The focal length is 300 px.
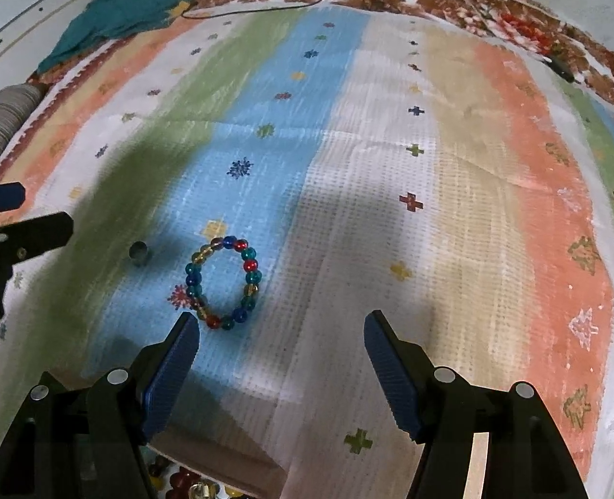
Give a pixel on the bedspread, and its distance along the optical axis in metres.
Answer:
(432, 220), 0.208 metres

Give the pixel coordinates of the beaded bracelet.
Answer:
(222,282)

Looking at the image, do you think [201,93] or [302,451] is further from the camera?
[201,93]

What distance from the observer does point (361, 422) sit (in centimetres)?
15.0

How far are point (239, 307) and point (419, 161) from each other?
187mm

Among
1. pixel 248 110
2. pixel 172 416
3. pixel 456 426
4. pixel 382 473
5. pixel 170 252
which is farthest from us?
pixel 248 110

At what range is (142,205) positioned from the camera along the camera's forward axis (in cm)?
23.0

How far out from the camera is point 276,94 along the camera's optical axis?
0.292 meters

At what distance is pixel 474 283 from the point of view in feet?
0.606

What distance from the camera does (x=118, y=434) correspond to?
48 mm

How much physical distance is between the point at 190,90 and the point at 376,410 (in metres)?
0.384

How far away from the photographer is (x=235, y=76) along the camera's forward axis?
1.048 ft

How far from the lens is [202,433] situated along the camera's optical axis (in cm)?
15.0

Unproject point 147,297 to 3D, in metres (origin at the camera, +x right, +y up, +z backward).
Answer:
(-0.115, -0.036, -0.191)

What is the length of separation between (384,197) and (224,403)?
0.183m

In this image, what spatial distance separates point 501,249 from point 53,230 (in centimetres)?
28.8

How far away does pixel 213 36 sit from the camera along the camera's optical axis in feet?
1.283

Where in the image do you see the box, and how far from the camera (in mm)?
[258, 484], 100 mm

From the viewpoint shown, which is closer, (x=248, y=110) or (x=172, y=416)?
(x=172, y=416)

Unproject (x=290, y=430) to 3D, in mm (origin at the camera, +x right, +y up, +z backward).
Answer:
(-8, -107, -151)
